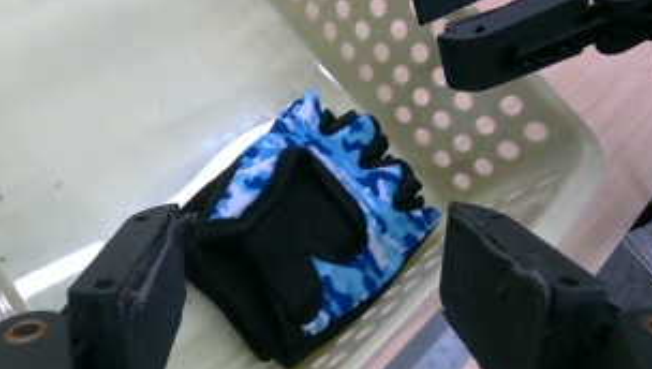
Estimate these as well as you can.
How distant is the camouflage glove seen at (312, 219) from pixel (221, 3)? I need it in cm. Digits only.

14.8

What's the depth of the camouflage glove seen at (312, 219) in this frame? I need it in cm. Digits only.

18.7

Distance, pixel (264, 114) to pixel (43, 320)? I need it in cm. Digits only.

18.5

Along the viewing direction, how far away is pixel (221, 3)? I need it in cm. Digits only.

26.2

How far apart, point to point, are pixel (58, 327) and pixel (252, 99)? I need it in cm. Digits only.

18.9

